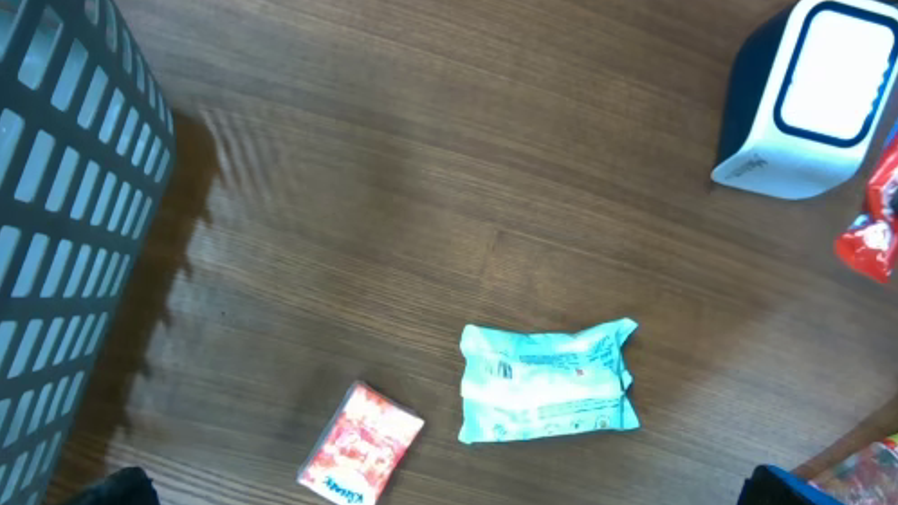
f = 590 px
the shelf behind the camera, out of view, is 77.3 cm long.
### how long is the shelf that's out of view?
77.3 cm

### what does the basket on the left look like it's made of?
grey plastic

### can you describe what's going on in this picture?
a few small items are spread out on a brown wood-grain surface, including a light teal packet and a small red and white patterned pack. a grey slotted basket stands along the left side, and a white and dark device sits at the top right. bits of other shiny packaging show at the right edge.

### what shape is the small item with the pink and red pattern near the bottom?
it's a flat rectangle.

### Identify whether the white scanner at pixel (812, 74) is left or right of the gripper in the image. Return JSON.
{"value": "right"}

